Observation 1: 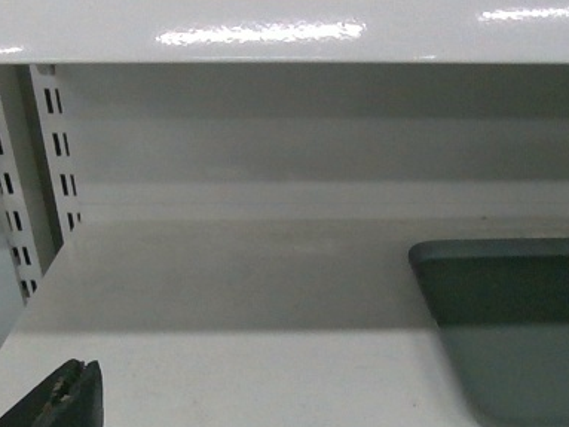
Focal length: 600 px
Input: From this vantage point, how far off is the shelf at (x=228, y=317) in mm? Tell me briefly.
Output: Around 526 mm.
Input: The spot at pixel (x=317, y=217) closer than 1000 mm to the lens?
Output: yes
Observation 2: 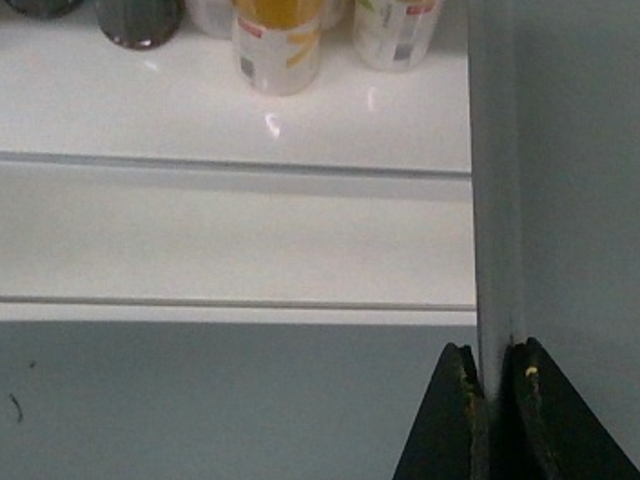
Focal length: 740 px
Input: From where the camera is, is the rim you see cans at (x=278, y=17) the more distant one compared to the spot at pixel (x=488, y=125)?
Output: yes
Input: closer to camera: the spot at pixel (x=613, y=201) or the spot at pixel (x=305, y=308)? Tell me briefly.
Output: The spot at pixel (x=613, y=201) sits closer.
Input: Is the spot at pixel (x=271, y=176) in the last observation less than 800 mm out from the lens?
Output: yes
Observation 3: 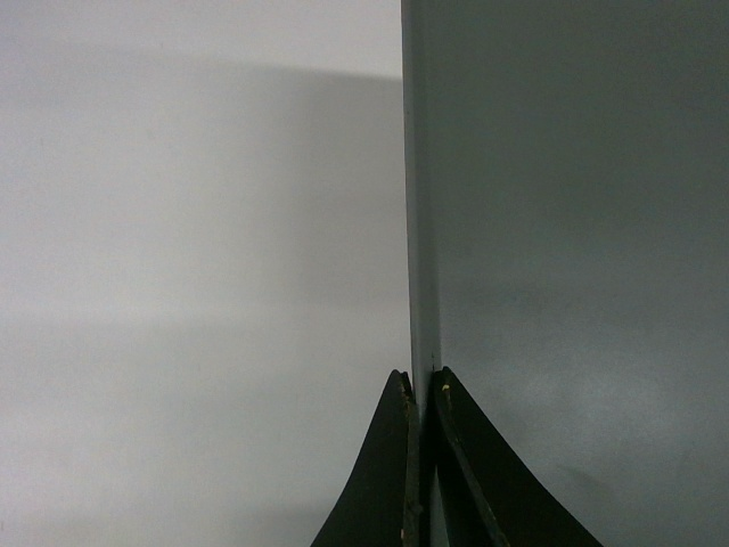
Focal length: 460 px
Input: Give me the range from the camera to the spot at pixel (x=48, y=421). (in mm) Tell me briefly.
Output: The camera is 192 mm from the spot at pixel (x=48, y=421).
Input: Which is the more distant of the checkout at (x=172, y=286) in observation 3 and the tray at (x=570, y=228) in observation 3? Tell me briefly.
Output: The checkout, it's more distant.
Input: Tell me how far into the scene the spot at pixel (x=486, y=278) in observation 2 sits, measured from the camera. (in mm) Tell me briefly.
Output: Somewhere near 90 mm.
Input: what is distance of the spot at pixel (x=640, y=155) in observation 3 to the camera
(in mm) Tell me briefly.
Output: Maybe 127 mm.
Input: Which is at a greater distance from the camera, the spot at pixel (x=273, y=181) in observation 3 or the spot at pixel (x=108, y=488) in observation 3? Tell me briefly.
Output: The spot at pixel (x=273, y=181) in observation 3 is the farther one.
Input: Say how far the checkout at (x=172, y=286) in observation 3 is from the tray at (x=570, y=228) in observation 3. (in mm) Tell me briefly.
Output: That's roughly 184 mm.
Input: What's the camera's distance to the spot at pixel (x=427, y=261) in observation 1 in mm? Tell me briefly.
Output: 607 mm.
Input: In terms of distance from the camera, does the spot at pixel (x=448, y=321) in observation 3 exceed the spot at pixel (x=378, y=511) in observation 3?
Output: yes
